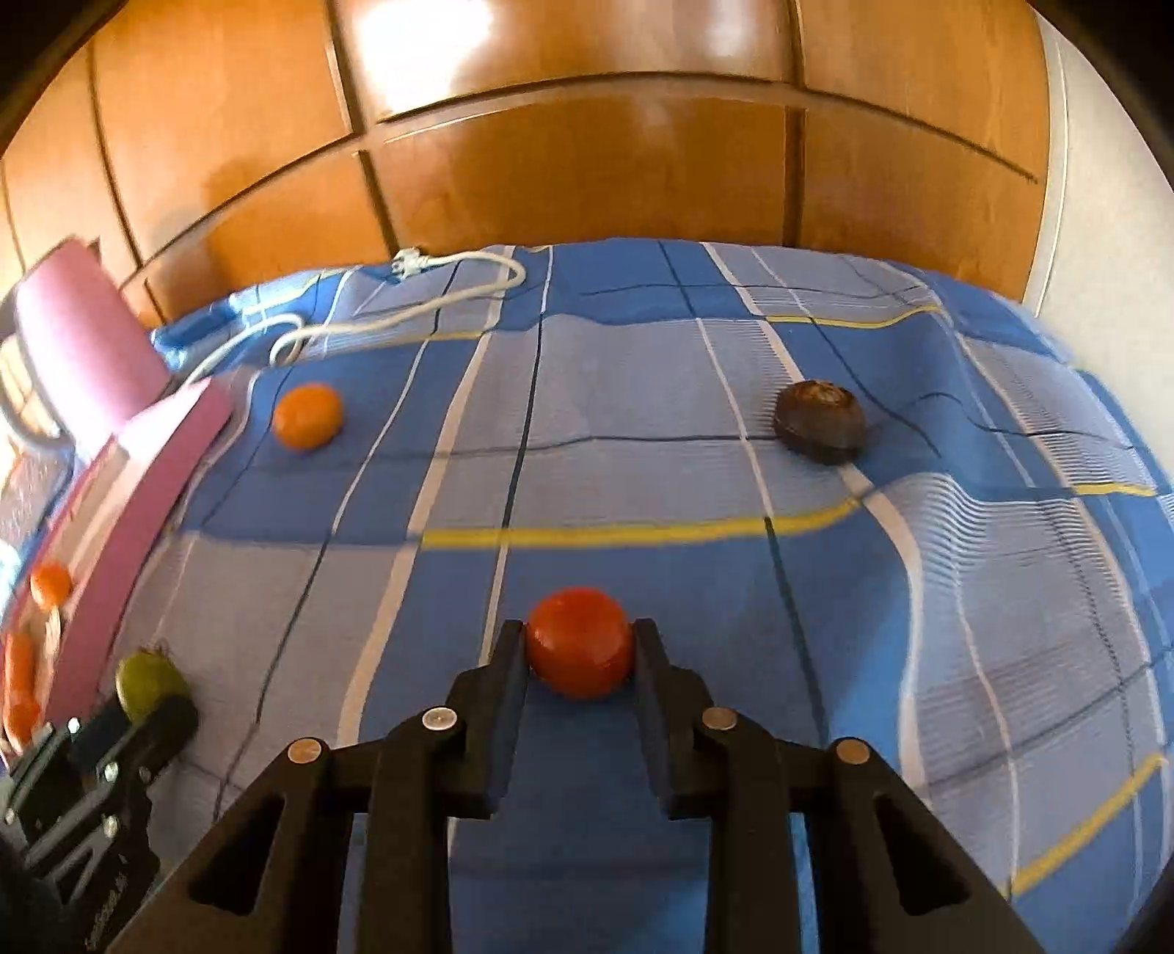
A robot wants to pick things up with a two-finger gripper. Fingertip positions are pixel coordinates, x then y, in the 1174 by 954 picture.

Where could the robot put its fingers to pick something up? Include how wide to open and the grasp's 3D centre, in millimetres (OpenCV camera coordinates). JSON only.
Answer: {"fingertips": [[285, 478], [337, 384]], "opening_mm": 76, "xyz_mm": [-143, -46, 212]}

